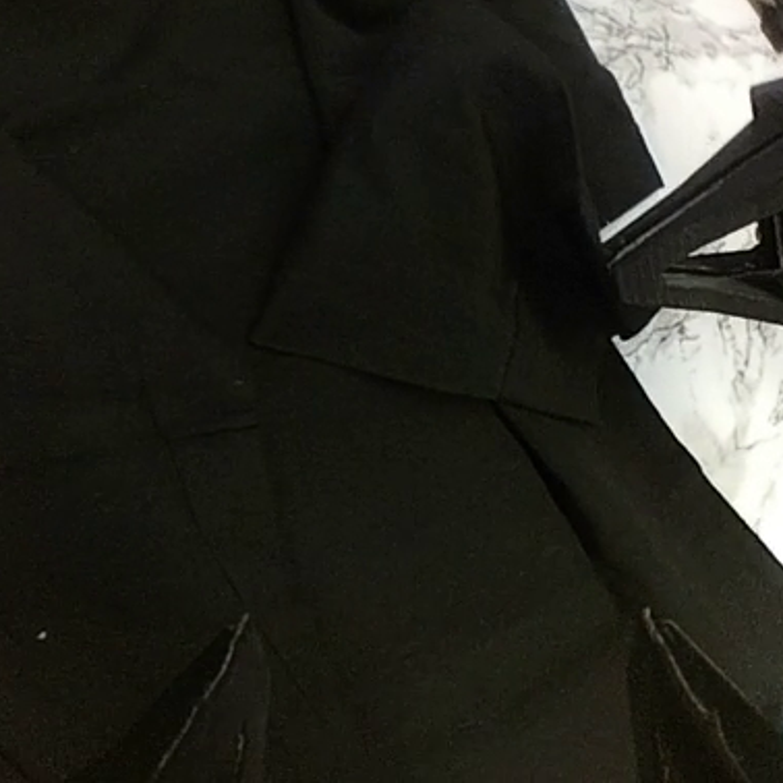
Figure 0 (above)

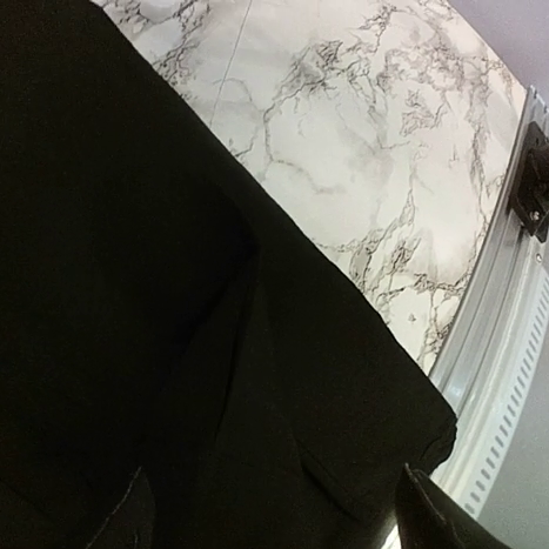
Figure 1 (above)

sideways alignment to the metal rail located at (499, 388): 19.4 cm right
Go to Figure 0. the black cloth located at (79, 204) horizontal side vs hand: Left
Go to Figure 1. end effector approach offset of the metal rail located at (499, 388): 17.1 cm
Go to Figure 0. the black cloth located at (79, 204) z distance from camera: 21.3 cm
